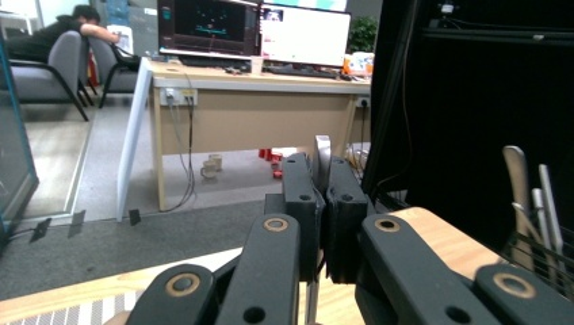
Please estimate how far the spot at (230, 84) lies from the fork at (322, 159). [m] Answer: ~1.47 metres
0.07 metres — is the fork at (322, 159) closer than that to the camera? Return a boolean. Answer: False
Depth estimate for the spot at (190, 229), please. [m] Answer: ~1.50 metres
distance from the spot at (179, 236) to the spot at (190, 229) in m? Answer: ~0.07 metres
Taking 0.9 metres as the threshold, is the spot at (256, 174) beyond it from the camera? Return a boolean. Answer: True
